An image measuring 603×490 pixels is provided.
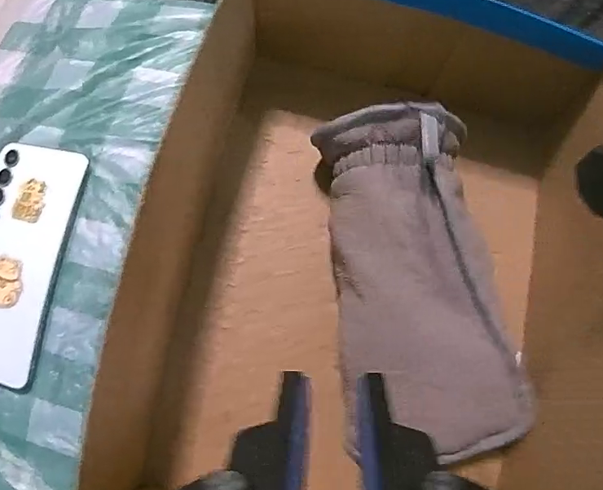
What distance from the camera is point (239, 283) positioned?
300 millimetres

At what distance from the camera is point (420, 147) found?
0.27m

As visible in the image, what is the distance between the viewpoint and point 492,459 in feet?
0.91

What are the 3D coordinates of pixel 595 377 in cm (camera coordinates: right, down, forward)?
(14.5, 6.6, 21.1)

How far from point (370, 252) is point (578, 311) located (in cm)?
12.2

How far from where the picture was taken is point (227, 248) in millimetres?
306

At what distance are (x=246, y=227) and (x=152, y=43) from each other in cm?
16.4

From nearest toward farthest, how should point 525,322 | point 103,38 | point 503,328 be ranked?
point 503,328
point 525,322
point 103,38

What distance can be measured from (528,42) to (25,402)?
37.6 cm

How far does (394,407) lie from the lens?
0.857 ft

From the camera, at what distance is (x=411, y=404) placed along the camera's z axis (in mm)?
262

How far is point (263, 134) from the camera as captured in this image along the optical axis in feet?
1.07

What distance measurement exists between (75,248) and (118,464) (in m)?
0.15

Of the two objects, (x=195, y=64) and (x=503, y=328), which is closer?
(x=195, y=64)

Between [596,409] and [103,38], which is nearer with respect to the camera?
[596,409]

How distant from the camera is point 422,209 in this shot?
27.3 centimetres

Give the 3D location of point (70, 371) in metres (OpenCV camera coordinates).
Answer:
(-0.144, 0.077, 0.280)

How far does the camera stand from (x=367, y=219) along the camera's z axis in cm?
27.0

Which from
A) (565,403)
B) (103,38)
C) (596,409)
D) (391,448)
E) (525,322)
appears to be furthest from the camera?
(103,38)

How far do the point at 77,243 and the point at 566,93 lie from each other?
0.33 m

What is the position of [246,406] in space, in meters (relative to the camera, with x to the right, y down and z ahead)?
(-0.033, 0.094, 0.282)

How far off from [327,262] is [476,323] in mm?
97

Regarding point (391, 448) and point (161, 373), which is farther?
point (161, 373)
